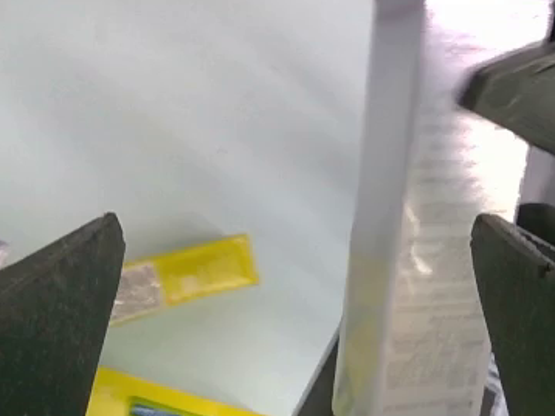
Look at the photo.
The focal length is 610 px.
After going 1.7 centimetres forward, am I still short of the silver carton at (439, 168)?
yes

is the silver carton at (439, 168) left of the jaws
no

For alignment with the yellow carton at (138, 413), is a left correction of the hand required?
yes

I need the approach-axis distance from the fingertips to the yellow carton at (138, 413). Measure in centimetres.
3.5 centimetres

